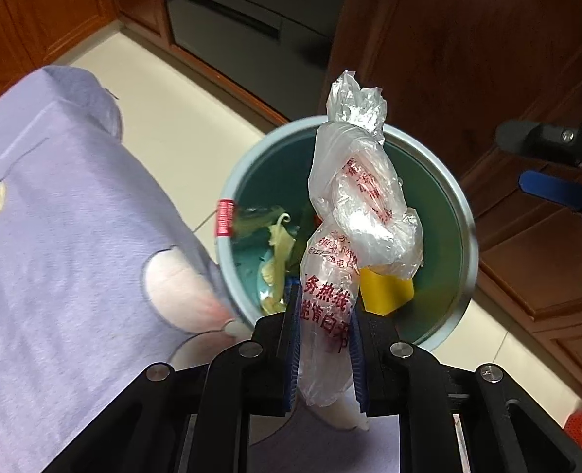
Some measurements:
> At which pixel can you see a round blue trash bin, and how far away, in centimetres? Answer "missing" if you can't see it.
column 463, row 214, 25.0 centimeters
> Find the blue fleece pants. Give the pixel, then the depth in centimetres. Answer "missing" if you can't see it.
missing
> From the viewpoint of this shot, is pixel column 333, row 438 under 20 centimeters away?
yes
